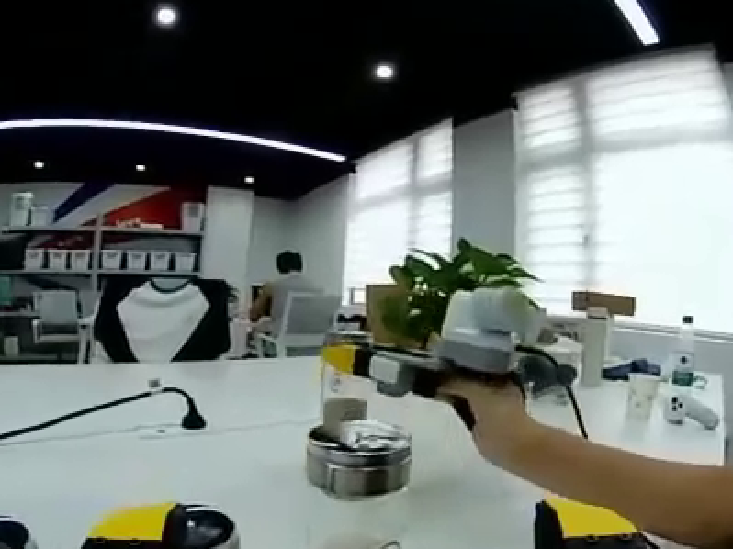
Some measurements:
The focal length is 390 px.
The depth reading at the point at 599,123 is 7.0 ft.
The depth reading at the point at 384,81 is 10.7 ft.
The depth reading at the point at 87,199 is 13.9 ft.
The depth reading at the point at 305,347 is 9.0 ft.
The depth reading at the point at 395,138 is 12.9 ft.
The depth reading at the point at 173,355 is 3.5 ft.
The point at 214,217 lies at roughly 16.4 ft from the camera.
